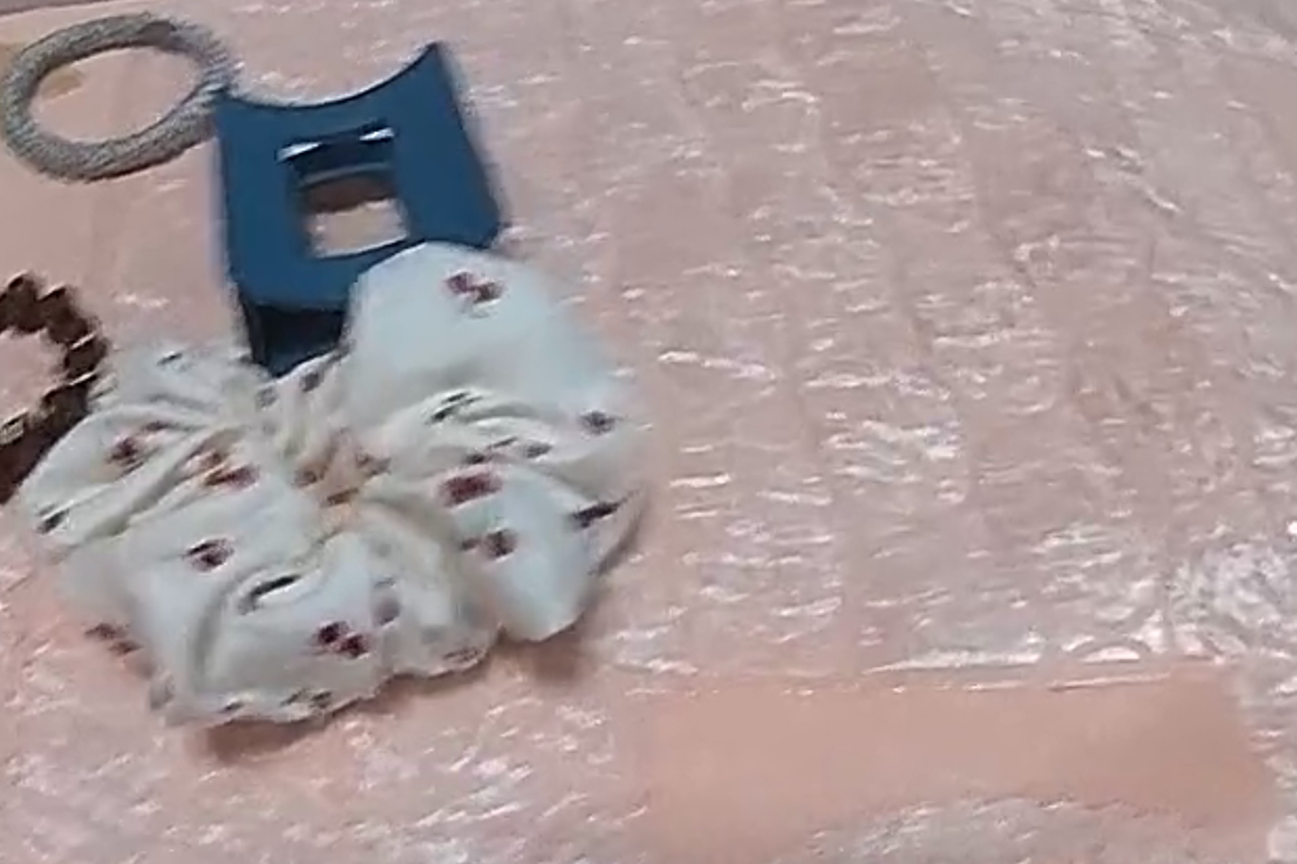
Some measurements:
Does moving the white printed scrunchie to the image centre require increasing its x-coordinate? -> Yes
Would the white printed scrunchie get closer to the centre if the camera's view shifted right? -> No
